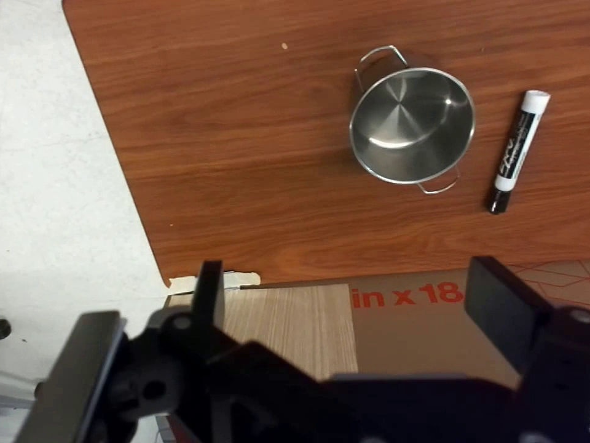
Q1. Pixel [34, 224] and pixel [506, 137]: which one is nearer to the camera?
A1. pixel [506, 137]

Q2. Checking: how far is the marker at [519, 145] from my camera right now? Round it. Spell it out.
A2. forty-three centimetres

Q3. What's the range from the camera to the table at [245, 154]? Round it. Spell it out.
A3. forty-six centimetres

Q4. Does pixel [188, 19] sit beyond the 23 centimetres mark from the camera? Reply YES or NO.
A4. YES

